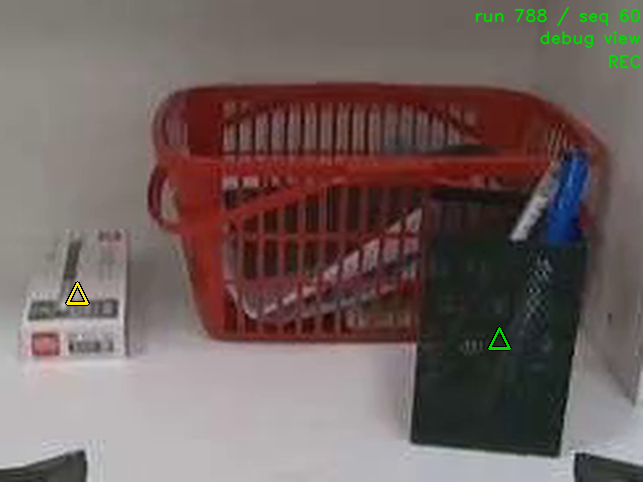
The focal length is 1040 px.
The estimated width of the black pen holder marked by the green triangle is 0.070 m.
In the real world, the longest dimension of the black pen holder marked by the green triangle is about 0.130 m.
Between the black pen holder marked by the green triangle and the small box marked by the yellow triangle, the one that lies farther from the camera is the small box.
